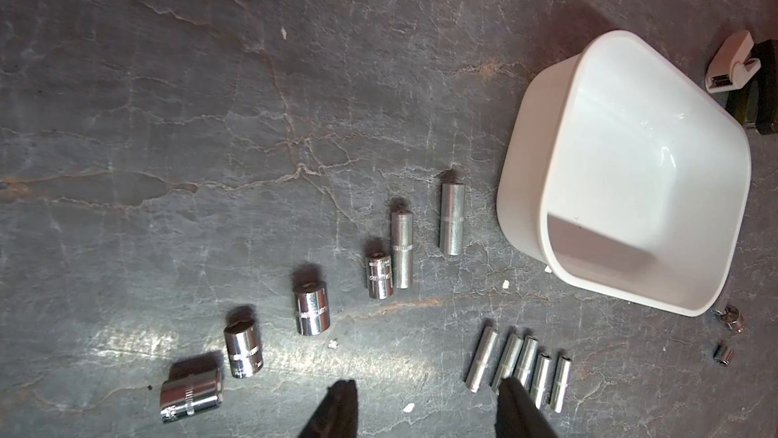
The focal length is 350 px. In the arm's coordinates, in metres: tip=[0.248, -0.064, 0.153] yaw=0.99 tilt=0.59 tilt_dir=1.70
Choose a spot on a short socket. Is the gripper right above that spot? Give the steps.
Short socket: at (310, 292)
Spot straight below the gripper: (324, 262)
Error right in the image: about -0.012 m
Error up in the image: about -0.011 m
Image right, in the arm's axes = (cos(yaw), sin(yaw)) = (cos(0.99), sin(0.99)) = (0.549, 0.836)
Image up, in the arm's axes = (-sin(yaw), cos(yaw)) = (-0.836, 0.549)
Move = error right * image right + error up * image up = -0.012 * (0.549, 0.836) + (-0.011) * (-0.836, 0.549) = (0.003, -0.016) m
Target = tip + move = (0.248, -0.064) + (0.003, -0.016) = (0.251, -0.080) m
Distance to move = sqrt(0.003^2 + (-0.016)^2) = 0.016 m
Lined up (within 0.02 m)? 0.016 < 0.02, so yes
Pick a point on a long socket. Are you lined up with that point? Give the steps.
Long socket: at (489, 337)
Spot straight below the gripper: (324, 262)
Error right in the image: about 0.125 m
Error up in the image: about -0.072 m
Image right, in the arm's axes = (cos(yaw), sin(yaw)) = (cos(0.99), sin(0.99)) = (0.549, 0.836)
Image up, in the arm's axes = (-sin(yaw), cos(yaw)) = (-0.836, 0.549)
Move = error right * image right + error up * image up = 0.125 * (0.549, 0.836) + (-0.072) * (-0.836, 0.549) = (0.129, 0.065) m
Target = tip + move = (0.248, -0.064) + (0.129, 0.065) = (0.377, 0.001) m
Distance to move = sqrt(0.129^2 + 0.065^2) = 0.144 m
Lined up (within 0.02 m)? 0.144 >= 0.02, so no
